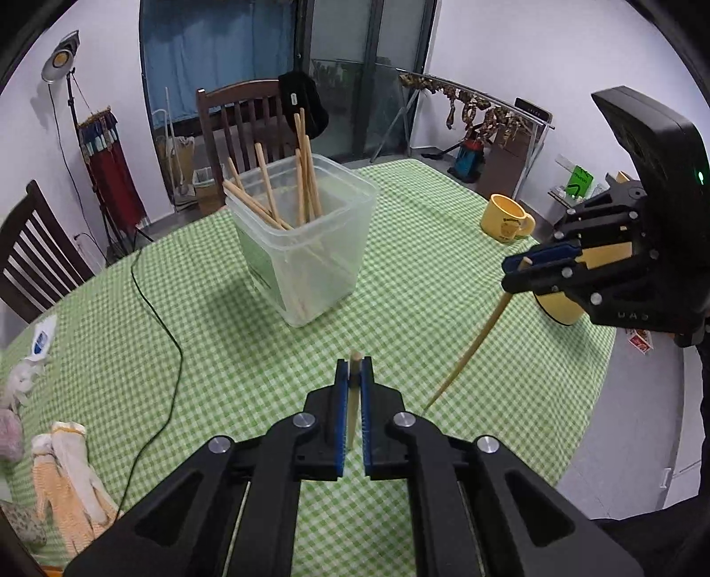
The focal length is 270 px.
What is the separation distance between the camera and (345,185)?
0.340 m

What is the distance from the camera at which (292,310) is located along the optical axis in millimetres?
348

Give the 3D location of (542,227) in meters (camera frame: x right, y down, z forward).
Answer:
(1.681, -0.629, 1.921)

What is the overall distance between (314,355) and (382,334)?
3.99 inches

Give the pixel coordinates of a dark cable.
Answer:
(154, 311)

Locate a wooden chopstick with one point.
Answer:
[353,399]

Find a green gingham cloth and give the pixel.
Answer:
[443,275]

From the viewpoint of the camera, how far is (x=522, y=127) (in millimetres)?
1216

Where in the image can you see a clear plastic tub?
(306, 248)

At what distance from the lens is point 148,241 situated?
1456 millimetres

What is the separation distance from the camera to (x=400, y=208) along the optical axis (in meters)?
0.586

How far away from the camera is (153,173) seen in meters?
1.268

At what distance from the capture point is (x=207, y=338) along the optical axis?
352mm

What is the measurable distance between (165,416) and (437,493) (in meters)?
0.364

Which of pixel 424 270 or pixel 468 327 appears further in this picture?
pixel 424 270

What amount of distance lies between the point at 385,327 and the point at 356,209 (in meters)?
0.181

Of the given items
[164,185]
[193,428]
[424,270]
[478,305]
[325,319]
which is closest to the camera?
[193,428]

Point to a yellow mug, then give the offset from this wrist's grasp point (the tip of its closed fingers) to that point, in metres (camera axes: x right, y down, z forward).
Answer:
[506,218], offset (0.343, -0.214, 0.384)

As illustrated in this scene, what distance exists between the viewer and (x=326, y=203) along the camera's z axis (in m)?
0.381

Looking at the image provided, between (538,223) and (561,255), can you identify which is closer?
(561,255)

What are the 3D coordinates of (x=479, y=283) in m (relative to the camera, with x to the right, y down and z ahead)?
(0.236, -0.029, 0.466)

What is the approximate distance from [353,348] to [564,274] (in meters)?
0.280
